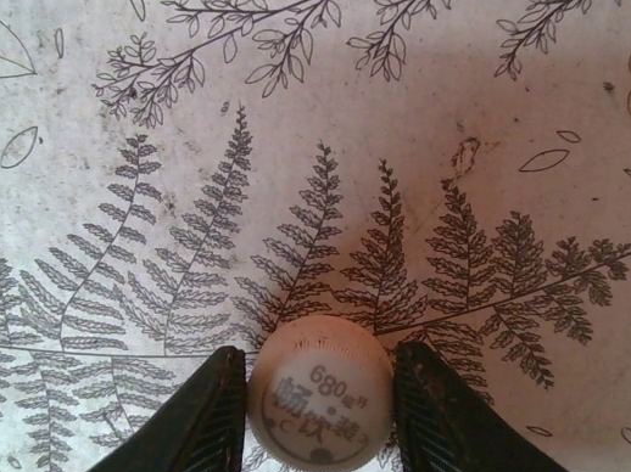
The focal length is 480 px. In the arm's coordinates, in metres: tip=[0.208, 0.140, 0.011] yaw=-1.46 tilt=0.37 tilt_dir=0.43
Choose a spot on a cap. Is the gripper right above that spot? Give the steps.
Cap: at (322, 409)
Where the gripper would land: (322, 367)
Offset right in the image ≈ 0.000 m
Offset up in the image ≈ -0.005 m
Image right, in the arm's axes = (cos(yaw), sin(yaw)) = (cos(-1.46), sin(-1.46)) = (0.111, -0.994)
Image up, in the arm's axes = (-sin(yaw), cos(yaw)) = (0.994, 0.111)
Move = offset right * image right + offset up * image up = 0.000 * (0.111, -0.994) + (-0.005) * (0.994, 0.111) = (-0.005, -0.001) m
Goal = tip + move = (0.208, 0.140) + (-0.005, -0.001) = (0.203, 0.139) m
Length of the move = sqrt((-0.005)^2 + (-0.001)^2) = 0.005 m
Lined up (within 0.02 m)? 0.005 < 0.02, so yes
